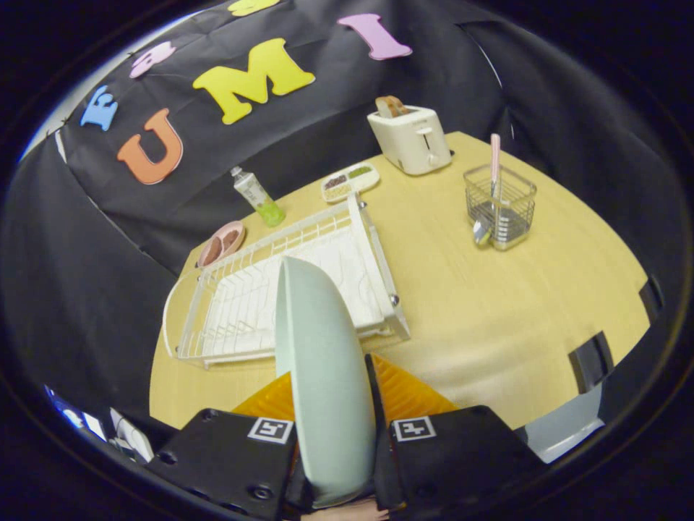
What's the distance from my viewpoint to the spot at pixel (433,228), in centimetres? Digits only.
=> 38.9
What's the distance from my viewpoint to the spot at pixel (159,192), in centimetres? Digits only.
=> 65.8
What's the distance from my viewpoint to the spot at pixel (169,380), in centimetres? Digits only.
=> 36.2
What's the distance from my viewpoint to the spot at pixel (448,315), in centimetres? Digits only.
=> 27.0
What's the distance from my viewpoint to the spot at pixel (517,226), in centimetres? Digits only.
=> 27.0
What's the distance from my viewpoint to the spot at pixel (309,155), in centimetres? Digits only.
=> 71.9
